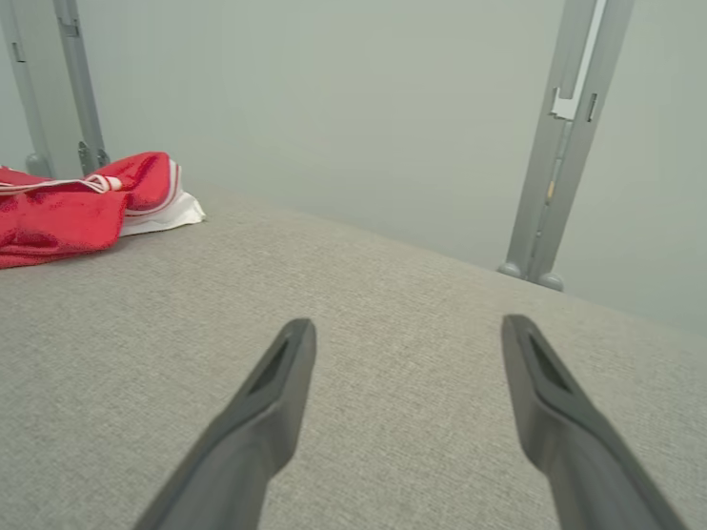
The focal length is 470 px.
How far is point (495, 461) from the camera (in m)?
0.242
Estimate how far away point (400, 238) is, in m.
0.835
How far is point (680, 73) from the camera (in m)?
0.551
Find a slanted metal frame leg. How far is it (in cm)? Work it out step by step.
Pixel: (563, 134)
Endpoints: (541, 105), (597, 120)
Size in pixels = √((597 − 541)² + (120 − 105)²) = 58 px
Actual size ≈ 7.6 cm
Distance from the camera = focal length × actual size ÷ size in pixels = 470 × 7.6 ÷ 58 = 61.6 cm
